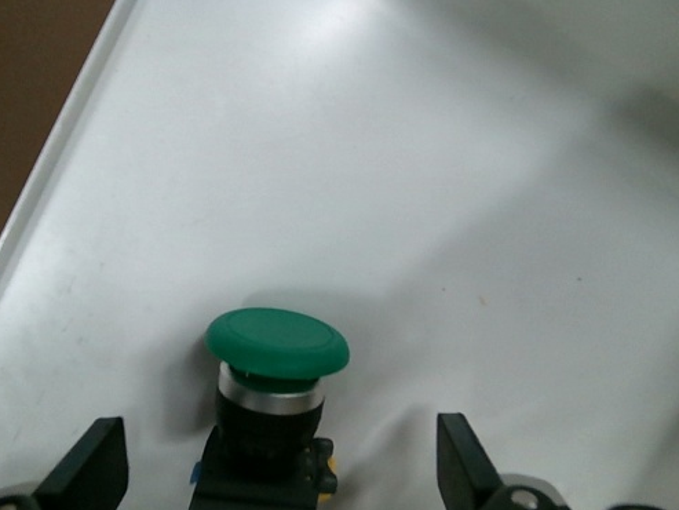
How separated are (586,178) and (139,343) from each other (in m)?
0.161

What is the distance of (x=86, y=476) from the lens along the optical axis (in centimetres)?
12.4

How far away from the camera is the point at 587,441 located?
0.194 meters

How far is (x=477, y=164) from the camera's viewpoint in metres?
0.177

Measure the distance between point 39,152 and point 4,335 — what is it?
6.4 cm

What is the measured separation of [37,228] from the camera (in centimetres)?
17.2

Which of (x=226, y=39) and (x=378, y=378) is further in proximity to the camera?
(x=378, y=378)

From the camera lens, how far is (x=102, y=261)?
17.5cm

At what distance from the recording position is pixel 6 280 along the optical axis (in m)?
0.174

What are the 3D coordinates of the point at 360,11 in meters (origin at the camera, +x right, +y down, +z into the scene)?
(0.007, -0.078, 0.167)

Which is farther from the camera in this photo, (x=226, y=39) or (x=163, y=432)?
(x=163, y=432)

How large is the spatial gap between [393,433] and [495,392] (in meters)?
0.038

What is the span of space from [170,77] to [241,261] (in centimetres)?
6.4

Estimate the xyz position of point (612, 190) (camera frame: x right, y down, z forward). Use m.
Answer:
(0.092, -0.022, 0.182)

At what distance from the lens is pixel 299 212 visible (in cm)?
17.6

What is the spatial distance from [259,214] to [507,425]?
11.4 cm

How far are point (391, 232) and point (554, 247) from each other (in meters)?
0.056

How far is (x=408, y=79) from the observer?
172mm

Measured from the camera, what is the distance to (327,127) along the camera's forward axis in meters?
0.172

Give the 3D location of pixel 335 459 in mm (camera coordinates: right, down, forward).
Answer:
(-2, 71, 189)
